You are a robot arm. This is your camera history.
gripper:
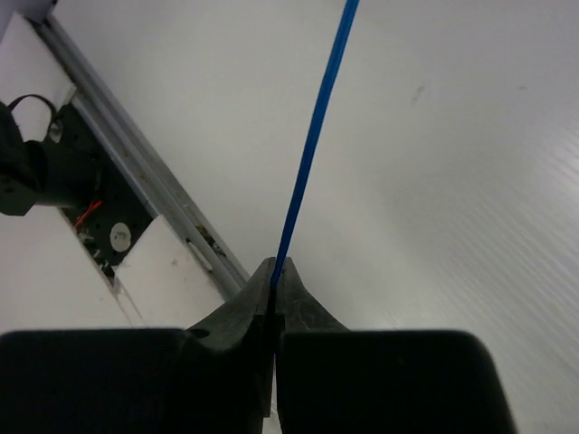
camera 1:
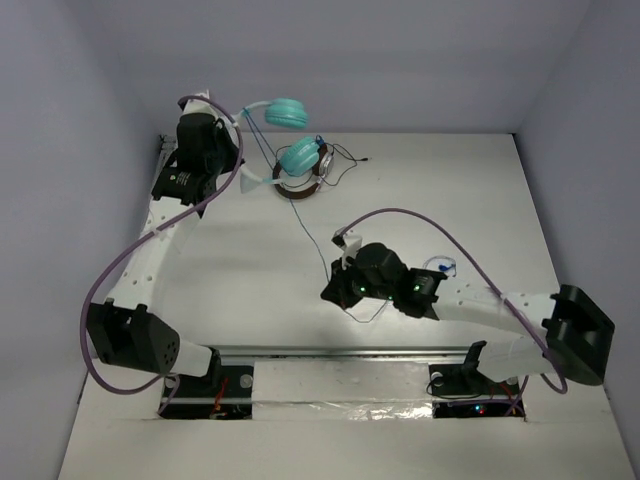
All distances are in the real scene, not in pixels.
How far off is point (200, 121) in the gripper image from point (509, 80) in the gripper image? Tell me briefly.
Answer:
Close to 0.241 m.
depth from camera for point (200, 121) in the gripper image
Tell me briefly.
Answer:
Close to 0.324 m.
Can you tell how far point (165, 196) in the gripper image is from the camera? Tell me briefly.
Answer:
Looks like 0.343 m.
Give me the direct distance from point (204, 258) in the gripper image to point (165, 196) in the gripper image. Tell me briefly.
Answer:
roughly 0.076 m
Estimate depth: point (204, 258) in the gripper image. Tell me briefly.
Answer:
0.318 m from the camera.
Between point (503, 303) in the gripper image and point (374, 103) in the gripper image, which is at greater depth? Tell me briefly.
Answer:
Farther: point (374, 103) in the gripper image
